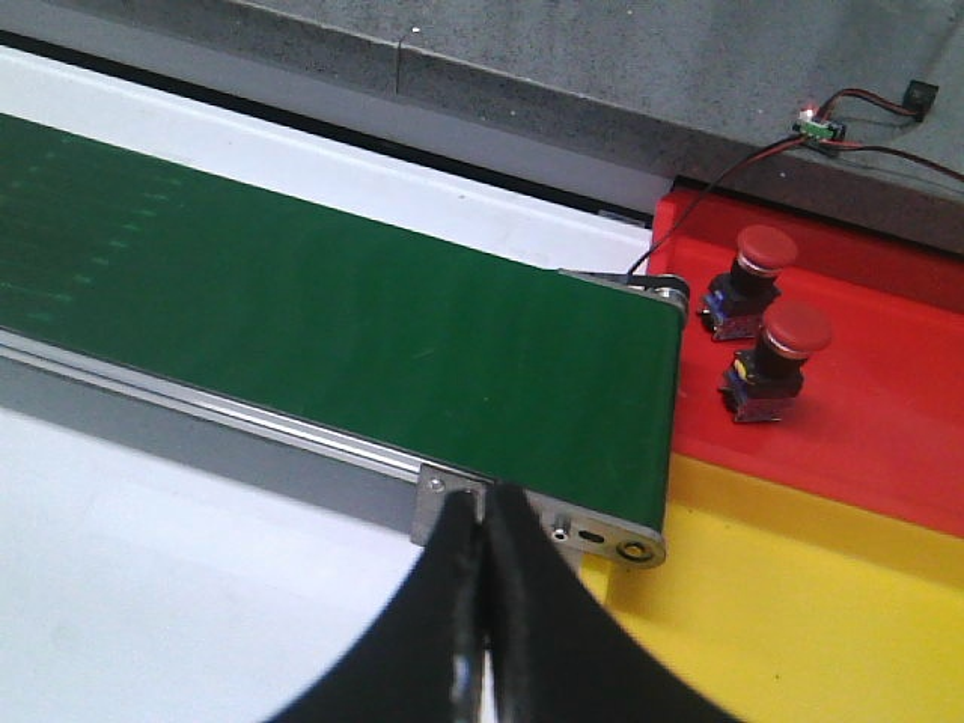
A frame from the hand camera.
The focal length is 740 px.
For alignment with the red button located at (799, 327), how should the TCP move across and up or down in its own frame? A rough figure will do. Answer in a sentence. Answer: To center the red button located at (799, 327) on the tool axis, the gripper moves 174 millimetres to the right and 66 millimetres down.
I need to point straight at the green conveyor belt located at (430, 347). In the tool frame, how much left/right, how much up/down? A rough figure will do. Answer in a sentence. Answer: The alignment correction needed for the green conveyor belt located at (430, 347) in the gripper's frame is 29 millimetres to the left and 63 millimetres down.
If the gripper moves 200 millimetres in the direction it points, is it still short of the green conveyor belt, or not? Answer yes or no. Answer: yes
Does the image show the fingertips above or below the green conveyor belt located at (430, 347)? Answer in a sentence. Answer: The fingertips appear below the green conveyor belt located at (430, 347) in the image.
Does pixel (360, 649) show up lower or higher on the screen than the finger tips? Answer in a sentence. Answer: Pixel (360, 649) is lower in the picture.
